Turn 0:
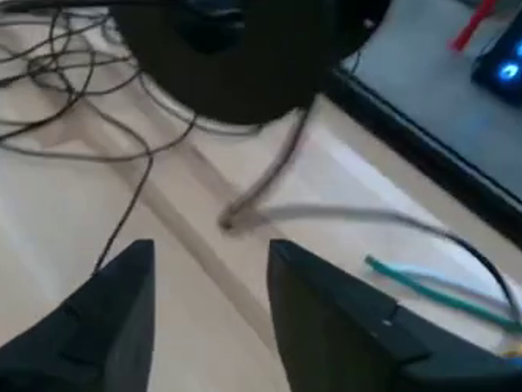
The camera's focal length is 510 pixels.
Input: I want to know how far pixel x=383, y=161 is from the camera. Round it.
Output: Approximately 15 in.
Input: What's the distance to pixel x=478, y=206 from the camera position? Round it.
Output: Approximately 14 in.
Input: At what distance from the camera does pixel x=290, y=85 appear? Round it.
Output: Approximately 5 in.
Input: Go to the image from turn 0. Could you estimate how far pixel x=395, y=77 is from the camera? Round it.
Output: Approximately 94 in.
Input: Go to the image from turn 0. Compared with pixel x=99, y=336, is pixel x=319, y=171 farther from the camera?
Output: Yes.
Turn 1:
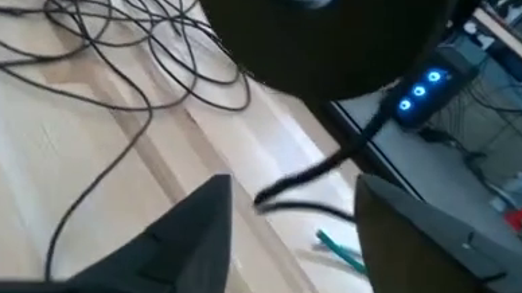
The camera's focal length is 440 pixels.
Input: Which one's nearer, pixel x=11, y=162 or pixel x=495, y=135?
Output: Pixel x=11, y=162.
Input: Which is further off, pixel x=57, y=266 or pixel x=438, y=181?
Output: Pixel x=438, y=181.
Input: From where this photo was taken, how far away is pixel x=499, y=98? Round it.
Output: Approximately 119 in.
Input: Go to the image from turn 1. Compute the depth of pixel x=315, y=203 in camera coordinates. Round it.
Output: Approximately 13 in.
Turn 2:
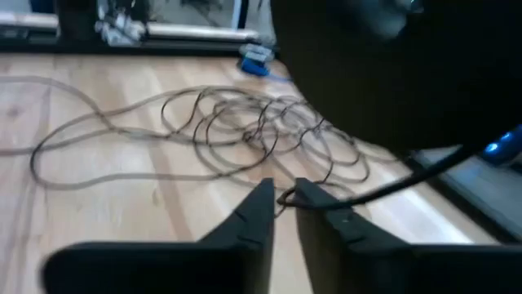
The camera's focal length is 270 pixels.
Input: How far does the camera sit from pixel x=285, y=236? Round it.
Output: Approximately 9 in.
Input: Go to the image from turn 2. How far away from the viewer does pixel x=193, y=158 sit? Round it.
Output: Approximately 11 in.
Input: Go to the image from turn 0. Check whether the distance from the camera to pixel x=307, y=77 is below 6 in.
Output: Yes.
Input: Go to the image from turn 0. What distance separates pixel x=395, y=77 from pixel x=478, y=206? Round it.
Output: Approximately 84 in.
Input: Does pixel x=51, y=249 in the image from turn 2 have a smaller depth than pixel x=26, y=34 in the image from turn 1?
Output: Yes.
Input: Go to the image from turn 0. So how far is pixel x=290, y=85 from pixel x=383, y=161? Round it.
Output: Approximately 11 in.
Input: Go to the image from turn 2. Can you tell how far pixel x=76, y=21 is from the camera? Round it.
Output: Approximately 15 in.
